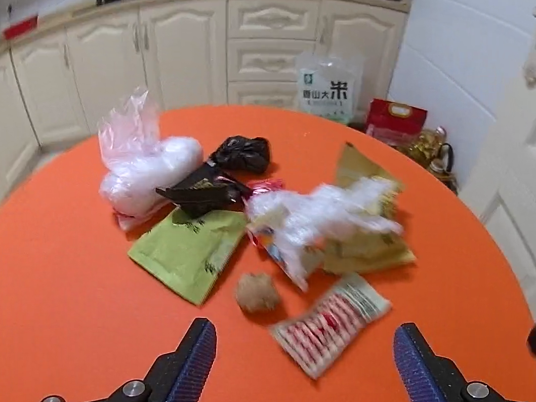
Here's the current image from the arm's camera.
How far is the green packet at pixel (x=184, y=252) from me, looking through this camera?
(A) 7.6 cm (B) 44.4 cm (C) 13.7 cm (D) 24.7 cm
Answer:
D
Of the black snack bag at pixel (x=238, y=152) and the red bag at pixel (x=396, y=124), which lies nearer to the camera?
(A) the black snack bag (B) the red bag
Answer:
A
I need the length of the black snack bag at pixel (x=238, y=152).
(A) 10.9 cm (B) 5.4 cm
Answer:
B
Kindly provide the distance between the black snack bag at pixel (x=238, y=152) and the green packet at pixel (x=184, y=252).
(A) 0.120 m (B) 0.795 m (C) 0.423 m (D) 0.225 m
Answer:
A
